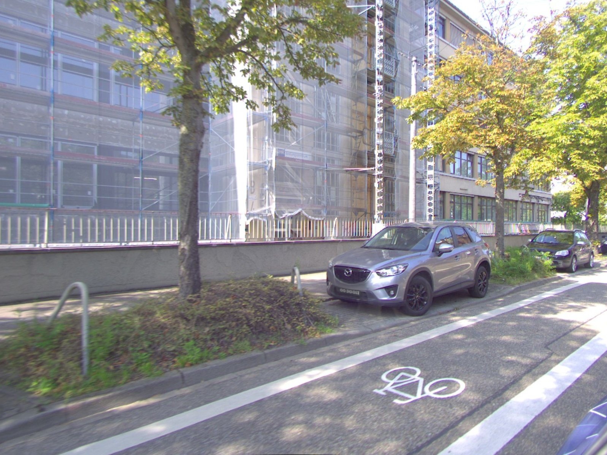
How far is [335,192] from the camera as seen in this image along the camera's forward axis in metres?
20.7

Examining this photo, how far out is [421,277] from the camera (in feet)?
22.0

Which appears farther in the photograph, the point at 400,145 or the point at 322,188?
the point at 400,145

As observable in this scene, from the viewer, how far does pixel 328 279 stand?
7543 millimetres

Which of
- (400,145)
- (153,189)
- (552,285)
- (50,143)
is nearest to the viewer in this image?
(552,285)

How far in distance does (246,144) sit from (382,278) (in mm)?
13005

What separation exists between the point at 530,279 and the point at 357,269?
6.43 meters

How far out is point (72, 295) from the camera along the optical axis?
7.24 m

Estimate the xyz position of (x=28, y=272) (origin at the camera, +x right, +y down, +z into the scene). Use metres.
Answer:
(-5.09, 0.79, 6.92)

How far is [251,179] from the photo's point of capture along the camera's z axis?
17360 millimetres

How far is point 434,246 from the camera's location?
26.6ft

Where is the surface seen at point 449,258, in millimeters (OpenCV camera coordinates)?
(2830, 568, 7345)

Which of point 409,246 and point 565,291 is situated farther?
point 565,291

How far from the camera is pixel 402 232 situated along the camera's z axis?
8734 millimetres

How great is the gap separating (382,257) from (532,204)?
51.4 metres

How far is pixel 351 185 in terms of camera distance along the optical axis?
21347 millimetres

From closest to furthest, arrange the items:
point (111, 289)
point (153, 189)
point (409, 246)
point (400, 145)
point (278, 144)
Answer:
point (409, 246) < point (111, 289) < point (153, 189) < point (278, 144) < point (400, 145)

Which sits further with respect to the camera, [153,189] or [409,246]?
[153,189]

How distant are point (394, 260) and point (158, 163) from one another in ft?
41.5

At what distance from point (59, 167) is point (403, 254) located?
12856 mm

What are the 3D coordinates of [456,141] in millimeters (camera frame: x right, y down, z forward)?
(4230, -2293, 10410)

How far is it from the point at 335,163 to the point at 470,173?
24.8 m

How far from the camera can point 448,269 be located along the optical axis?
24.3 feet
